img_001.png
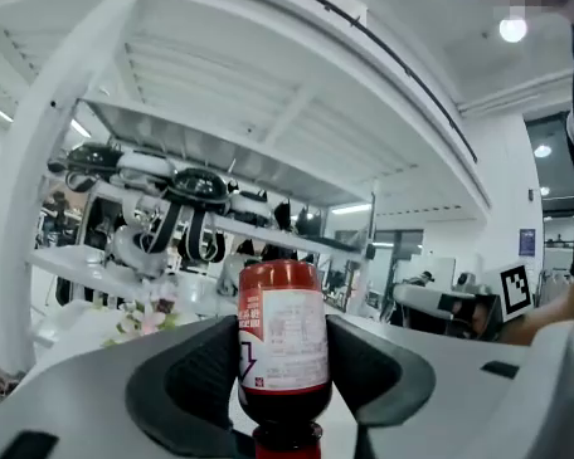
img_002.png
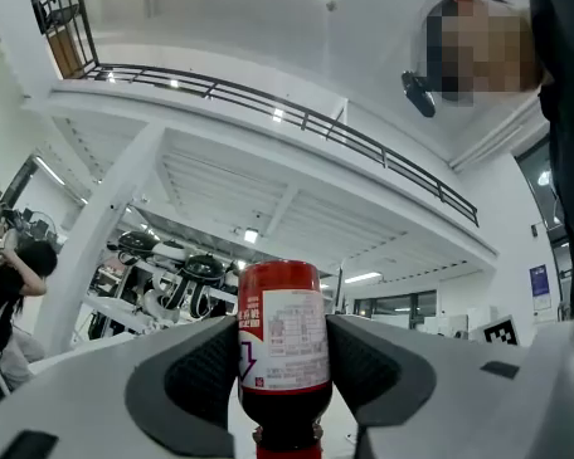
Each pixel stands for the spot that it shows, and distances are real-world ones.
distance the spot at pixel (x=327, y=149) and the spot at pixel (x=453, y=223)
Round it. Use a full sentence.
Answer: The 3D distance between the spot at pixel (x=327, y=149) and the spot at pixel (x=453, y=223) comes to 2.0 m.
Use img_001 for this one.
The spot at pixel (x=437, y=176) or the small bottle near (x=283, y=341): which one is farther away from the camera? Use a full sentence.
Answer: Of the spot at pixel (x=437, y=176) and the small bottle near (x=283, y=341), the more distant from the viewpoint is the spot at pixel (x=437, y=176).
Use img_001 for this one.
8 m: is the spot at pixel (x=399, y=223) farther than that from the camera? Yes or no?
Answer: no
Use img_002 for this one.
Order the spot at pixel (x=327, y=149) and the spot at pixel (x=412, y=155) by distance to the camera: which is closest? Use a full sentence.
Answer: The nearer to the camera, of the spot at pixel (x=327, y=149) and the spot at pixel (x=412, y=155), is the spot at pixel (x=327, y=149).
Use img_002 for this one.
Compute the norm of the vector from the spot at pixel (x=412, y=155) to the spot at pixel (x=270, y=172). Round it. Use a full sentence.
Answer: In the real scene, the spot at pixel (x=412, y=155) and the spot at pixel (x=270, y=172) are separated by 3.0 m, point to point.
